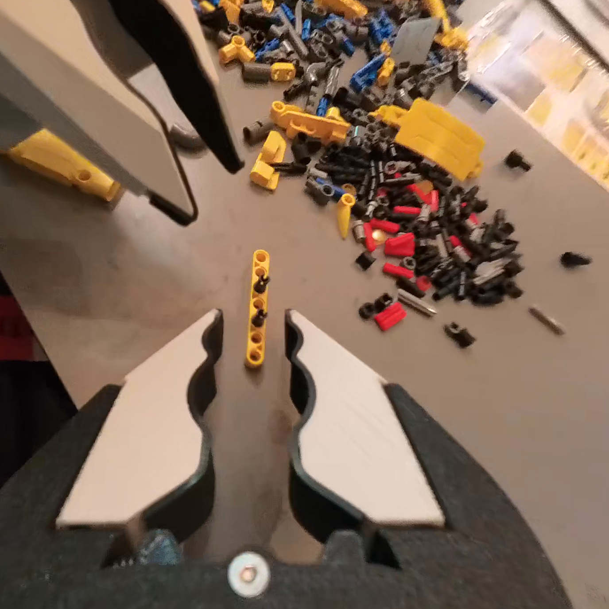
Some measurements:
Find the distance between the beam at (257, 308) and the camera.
160 mm
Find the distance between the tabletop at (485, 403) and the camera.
189 mm
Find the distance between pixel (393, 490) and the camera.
67 mm
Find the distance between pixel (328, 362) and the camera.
104 mm
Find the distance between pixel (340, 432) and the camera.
79 mm
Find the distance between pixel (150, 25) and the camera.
109 mm
